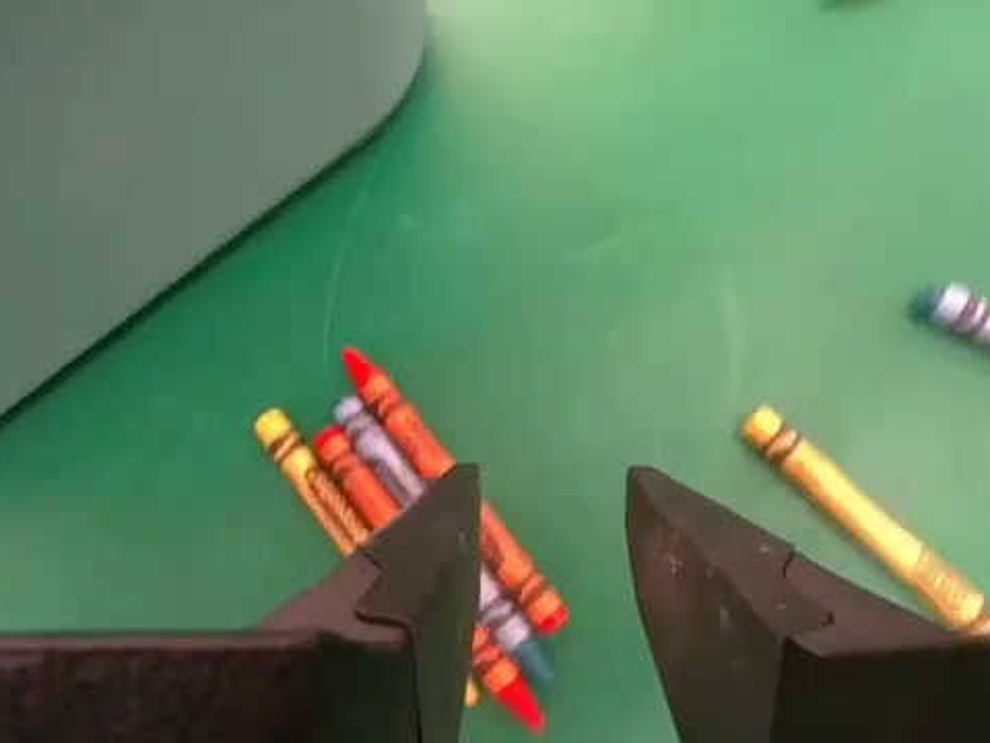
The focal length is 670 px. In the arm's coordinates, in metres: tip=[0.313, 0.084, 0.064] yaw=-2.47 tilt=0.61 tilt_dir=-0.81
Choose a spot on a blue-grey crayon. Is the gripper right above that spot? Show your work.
Blue-grey crayon: at (504, 620)
Spot straight below the gripper: (551, 518)
Error right in the image ≈ -0.013 m
Error up in the image ≈ -0.026 m
Image right, in the arm's axes = (cos(yaw), sin(yaw)) = (cos(-2.47), sin(-2.47)) = (-0.783, -0.622)
Image up, in the arm's axes = (-sin(yaw), cos(yaw)) = (0.622, -0.783)
Move = error right × image right + error up × image up = -0.013 × (-0.783, -0.622) + (-0.026) × (0.622, -0.783) = (-0.006, 0.028) m
New position = tip + move = (0.313, 0.084) + (-0.006, 0.028) = (0.307, 0.112) m
Distance to move = √((-0.006)² + 0.028²) = 0.029 m
Lined up (within 0.02 m)? 0.029 ≥ 0.02, so no
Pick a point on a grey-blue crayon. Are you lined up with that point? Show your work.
Grey-blue crayon: at (953, 308)
Spot straight below the gripper: (551, 518)
Error right in the image ≈ 0.104 m
Error up in the image ≈ 0.051 m
Image right, in the arm's axes = (cos(yaw), sin(yaw)) = (cos(-2.47), sin(-2.47)) = (-0.783, -0.622)
Image up, in the arm's axes = (-sin(yaw), cos(yaw)) = (0.622, -0.783)
Move = error right × image right + error up × image up = 0.104 × (-0.783, -0.622) + 0.051 × (0.622, -0.783) = (-0.050, -0.105) m
New position = tip + move = (0.313, 0.084) + (-0.050, -0.105) = (0.263, -0.021) m
Distance to move = √((-0.050)² + (-0.105)²) = 0.116 m
Lined up (within 0.02 m)? 0.116 ≥ 0.02, so no
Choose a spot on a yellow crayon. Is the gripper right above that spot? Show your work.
Yellow crayon: at (912, 560)
Spot straight below the gripper: (551, 518)
Error right in the image ≈ 0.087 m
Error up in the image ≈ -0.011 m
Image right, in the arm's axes = (cos(yaw), sin(yaw)) = (cos(-2.47), sin(-2.47)) = (-0.783, -0.622)
Image up, in the arm's axes = (-sin(yaw), cos(yaw)) = (0.622, -0.783)
Move = error right × image right + error up × image up = 0.087 × (-0.783, -0.622) + (-0.011) × (0.622, -0.783) = (-0.075, -0.046) m
New position = tip + move = (0.313, 0.084) + (-0.075, -0.046) = (0.238, 0.038) m
Distance to move = √((-0.075)² + (-0.046)²) = 0.088 m
Lined up (within 0.02 m)? 0.088 ≥ 0.02, so no
